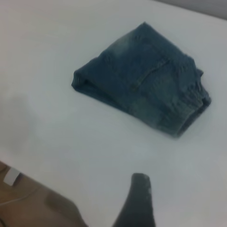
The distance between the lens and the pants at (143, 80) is 64.6 centimetres.
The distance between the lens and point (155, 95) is 61.8 centimetres.
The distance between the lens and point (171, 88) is 61.6 centimetres.
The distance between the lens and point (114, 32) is 78.0 centimetres.
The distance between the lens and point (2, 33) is 83.0 centimetres.
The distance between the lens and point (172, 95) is 60.6 centimetres.
